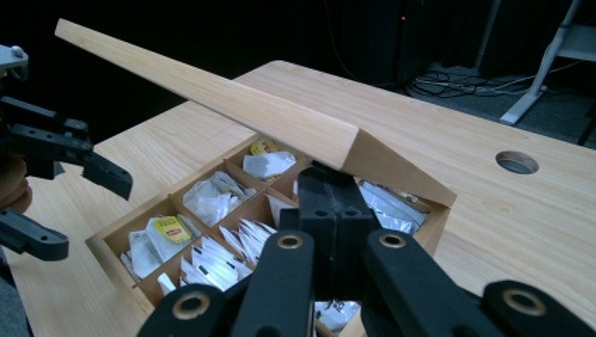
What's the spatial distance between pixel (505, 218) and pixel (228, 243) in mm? The distance is about 302 mm.
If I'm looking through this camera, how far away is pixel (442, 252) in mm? About 314 mm.
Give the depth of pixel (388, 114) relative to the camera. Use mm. Its depth is about 519 mm.
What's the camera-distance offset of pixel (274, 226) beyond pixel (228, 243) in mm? Roughly 63 mm farther from the camera.
